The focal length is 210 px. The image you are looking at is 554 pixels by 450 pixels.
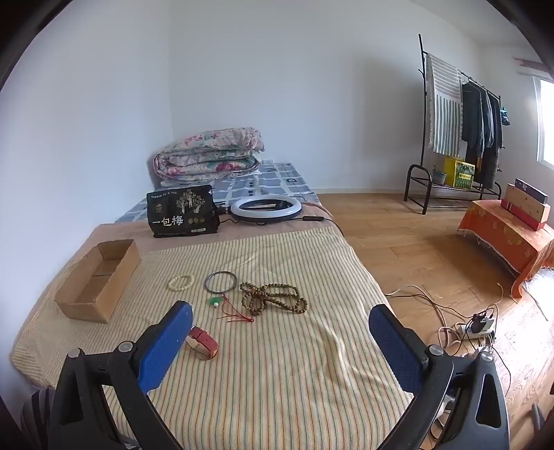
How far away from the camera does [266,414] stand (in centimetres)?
20.8

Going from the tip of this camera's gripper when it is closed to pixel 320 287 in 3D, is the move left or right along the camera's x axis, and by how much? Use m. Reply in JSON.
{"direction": "right", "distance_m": 0.084}

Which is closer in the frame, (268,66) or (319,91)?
(268,66)

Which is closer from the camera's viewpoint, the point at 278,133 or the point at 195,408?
the point at 195,408

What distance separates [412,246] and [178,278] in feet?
4.063

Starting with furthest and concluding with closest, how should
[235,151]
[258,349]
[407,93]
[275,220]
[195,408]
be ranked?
[407,93] → [235,151] → [275,220] → [258,349] → [195,408]

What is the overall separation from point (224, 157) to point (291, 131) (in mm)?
704

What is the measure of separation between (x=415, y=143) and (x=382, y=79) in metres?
0.733

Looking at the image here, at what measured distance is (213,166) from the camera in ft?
4.188

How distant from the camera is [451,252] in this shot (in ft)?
3.342

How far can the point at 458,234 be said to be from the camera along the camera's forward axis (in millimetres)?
1204

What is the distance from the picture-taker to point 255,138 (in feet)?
4.062

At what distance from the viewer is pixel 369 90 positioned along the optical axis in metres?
1.444

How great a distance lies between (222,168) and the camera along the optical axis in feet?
4.229

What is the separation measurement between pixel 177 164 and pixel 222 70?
93.2cm

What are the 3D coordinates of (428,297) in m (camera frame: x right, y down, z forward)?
(0.673, 0.252, 0.757)

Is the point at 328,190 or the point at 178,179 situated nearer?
the point at 178,179

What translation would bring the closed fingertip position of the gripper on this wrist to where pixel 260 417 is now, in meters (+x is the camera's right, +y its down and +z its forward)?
(-0.023, 0.190, 0.073)

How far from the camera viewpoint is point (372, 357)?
0.883ft

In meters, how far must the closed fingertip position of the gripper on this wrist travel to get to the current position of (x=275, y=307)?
0.263

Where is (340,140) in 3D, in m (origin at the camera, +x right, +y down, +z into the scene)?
(0.551, -0.895, 1.691)

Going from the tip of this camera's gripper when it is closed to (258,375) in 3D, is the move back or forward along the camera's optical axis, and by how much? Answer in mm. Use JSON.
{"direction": "forward", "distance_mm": 131}

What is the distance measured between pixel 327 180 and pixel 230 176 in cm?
95.9

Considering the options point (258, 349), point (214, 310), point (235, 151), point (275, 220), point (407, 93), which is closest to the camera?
point (258, 349)

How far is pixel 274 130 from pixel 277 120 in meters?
0.089

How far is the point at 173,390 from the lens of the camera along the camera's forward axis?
0.226 meters

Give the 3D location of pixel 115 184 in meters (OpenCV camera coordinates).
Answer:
(-0.846, -0.294, 0.846)
